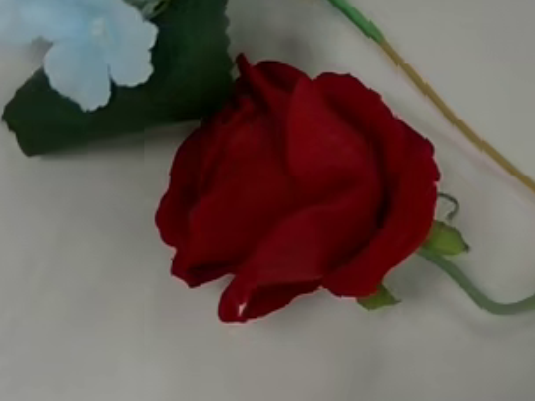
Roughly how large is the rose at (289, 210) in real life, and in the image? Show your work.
Real size ~ 8.1 cm
Endpoints: (220, 314), (371, 91)
Size in the image = sqrt((371 - 220)**2 + (314 - 91)**2) = 269 px
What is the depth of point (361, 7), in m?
0.275
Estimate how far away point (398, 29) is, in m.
0.276
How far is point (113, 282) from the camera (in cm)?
23.4
